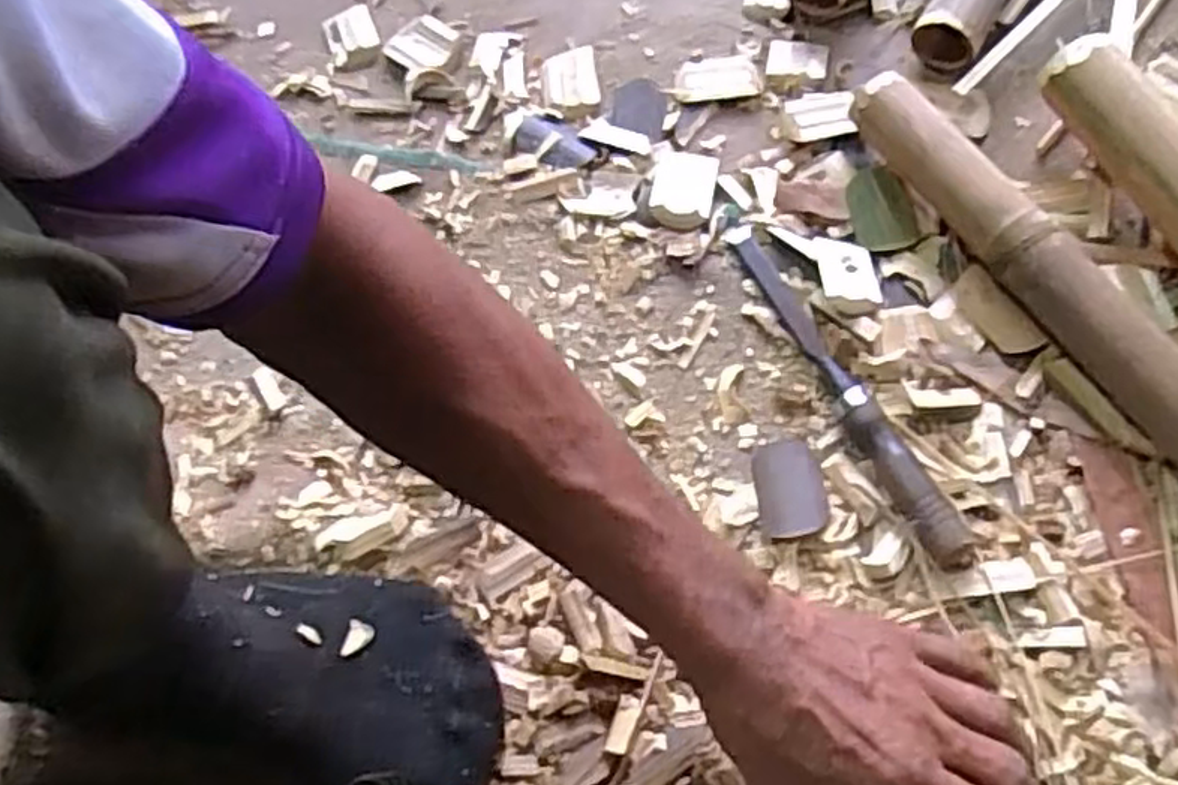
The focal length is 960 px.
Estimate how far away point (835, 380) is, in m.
0.57
